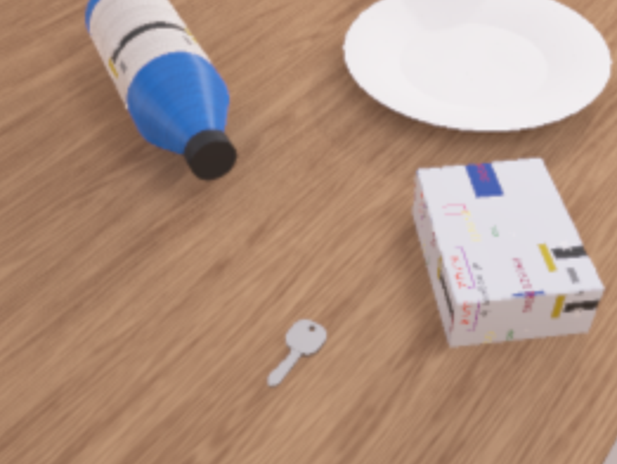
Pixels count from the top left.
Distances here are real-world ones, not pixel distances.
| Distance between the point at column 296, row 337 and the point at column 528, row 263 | 5.0 inches |
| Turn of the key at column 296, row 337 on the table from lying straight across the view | 57 deg |
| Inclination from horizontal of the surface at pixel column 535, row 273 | 0 deg |
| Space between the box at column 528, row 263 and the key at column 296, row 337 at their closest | 2.5 inches |
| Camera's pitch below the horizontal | 47 deg |
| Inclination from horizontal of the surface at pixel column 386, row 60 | 20 deg |
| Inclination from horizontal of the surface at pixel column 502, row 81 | 0 deg |
